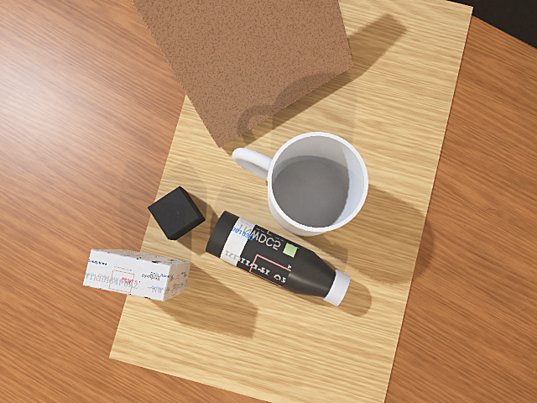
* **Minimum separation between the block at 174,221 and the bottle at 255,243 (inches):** 0.6
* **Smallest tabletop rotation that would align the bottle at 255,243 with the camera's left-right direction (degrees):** 25
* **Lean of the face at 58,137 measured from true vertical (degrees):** 90
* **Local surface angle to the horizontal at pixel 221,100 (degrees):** 51
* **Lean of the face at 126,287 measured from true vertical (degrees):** 90
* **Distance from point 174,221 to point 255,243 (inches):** 3.0
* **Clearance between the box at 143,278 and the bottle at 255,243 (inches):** 0.8
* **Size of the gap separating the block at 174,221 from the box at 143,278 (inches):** 0.7
